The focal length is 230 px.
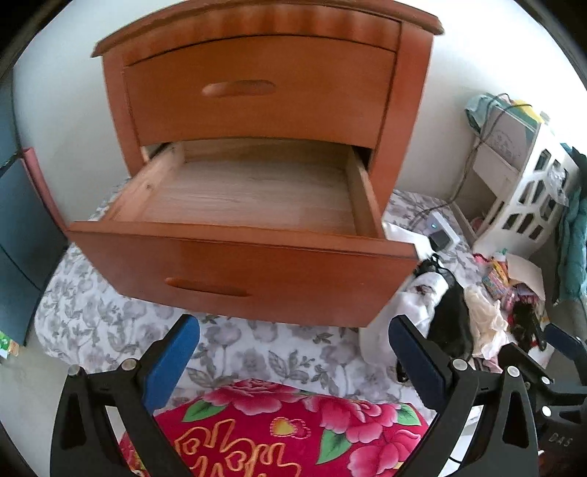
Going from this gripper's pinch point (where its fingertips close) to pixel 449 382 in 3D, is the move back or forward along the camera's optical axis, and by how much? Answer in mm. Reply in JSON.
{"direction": "back", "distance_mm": 74}

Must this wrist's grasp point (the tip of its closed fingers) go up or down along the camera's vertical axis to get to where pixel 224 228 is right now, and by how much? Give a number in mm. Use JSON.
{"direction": "up", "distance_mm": 53}

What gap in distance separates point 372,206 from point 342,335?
247 mm

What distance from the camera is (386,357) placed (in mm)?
305

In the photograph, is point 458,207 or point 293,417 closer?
point 293,417

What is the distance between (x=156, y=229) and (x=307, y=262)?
5.24 inches

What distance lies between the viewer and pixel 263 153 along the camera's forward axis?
0.421m

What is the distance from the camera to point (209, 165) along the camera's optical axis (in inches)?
16.48

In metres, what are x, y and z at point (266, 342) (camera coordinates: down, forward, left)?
(0.160, 0.376, 0.048)

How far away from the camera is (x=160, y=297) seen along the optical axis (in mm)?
259

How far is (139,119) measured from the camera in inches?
9.89

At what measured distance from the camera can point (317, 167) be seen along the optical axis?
1.390 feet

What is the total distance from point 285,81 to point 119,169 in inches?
36.43

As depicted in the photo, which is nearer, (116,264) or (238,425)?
(238,425)

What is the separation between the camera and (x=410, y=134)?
0.254m

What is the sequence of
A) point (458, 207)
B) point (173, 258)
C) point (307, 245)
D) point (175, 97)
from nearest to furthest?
point (307, 245) → point (173, 258) → point (175, 97) → point (458, 207)

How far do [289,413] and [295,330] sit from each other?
19.9 centimetres

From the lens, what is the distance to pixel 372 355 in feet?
1.066

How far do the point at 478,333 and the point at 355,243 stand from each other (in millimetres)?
294

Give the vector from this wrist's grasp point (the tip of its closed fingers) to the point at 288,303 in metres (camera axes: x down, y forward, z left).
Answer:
(0.019, 0.100, 0.004)

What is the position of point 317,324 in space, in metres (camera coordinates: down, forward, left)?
(0.088, 0.266, -0.030)

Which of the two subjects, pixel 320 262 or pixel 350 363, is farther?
pixel 350 363

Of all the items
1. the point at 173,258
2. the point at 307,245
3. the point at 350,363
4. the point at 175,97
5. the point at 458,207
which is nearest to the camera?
the point at 307,245

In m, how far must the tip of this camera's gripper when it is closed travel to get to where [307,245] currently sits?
0.054

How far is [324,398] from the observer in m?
0.230

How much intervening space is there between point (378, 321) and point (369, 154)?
262 mm

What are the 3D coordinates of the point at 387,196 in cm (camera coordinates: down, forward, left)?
(-9.3, 34.3, -15.6)
